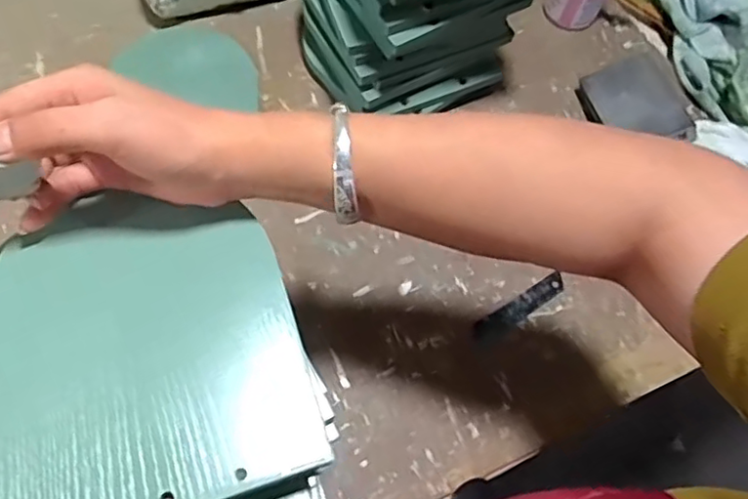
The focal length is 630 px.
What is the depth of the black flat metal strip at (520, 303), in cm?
52.8
